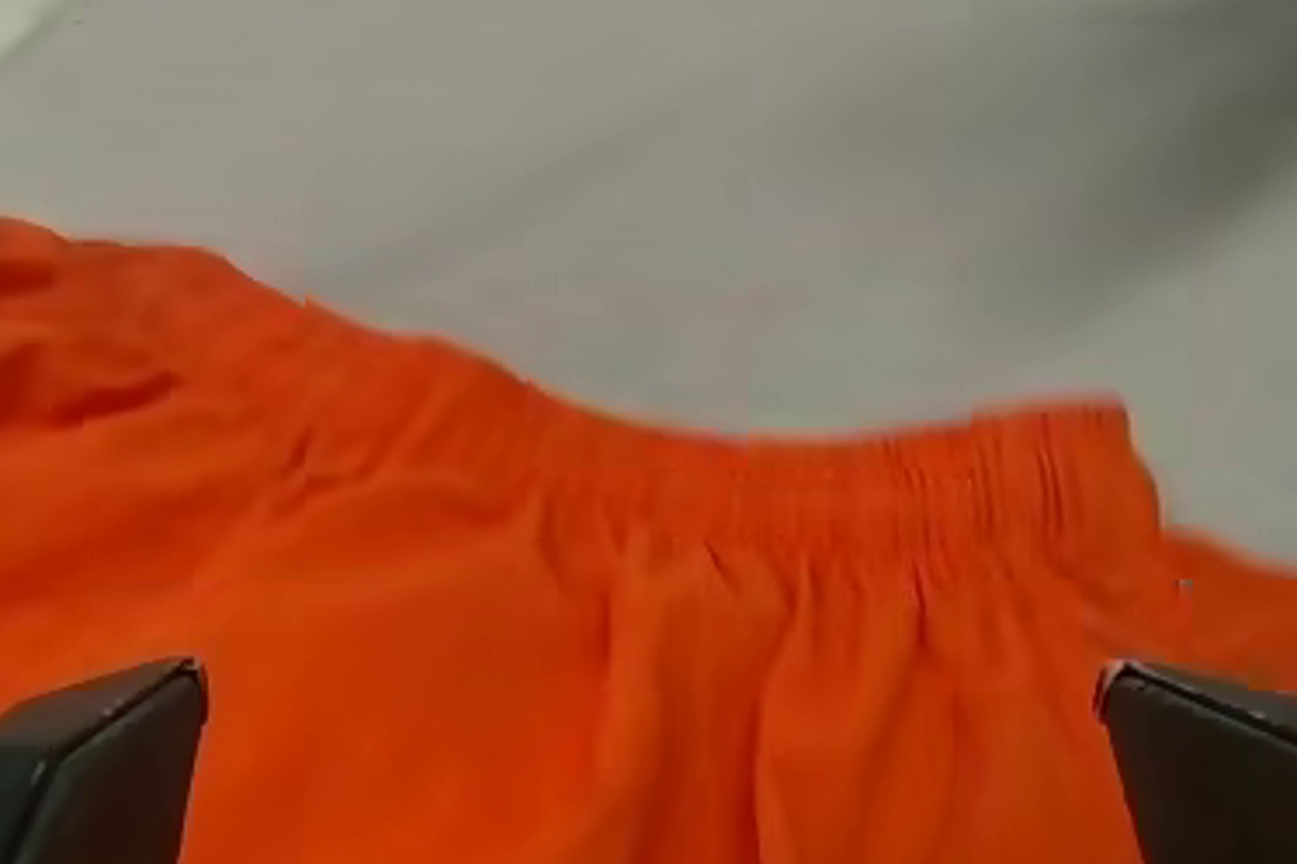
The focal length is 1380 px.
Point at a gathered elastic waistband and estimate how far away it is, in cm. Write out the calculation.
Position in the image: (362, 393)
Edge pixels: (136, 343), (1155, 513)
Apparent size = √((1155 - 136)² + (513 - 343)²) = 1033 px
Real size ≈ 19.2 cm
Distance = focal length · real size / apparent size = 1380 · 19.2 / 1033 = 25.6 cm
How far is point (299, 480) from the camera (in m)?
0.25
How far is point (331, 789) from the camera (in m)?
0.22
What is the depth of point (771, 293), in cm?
30.1
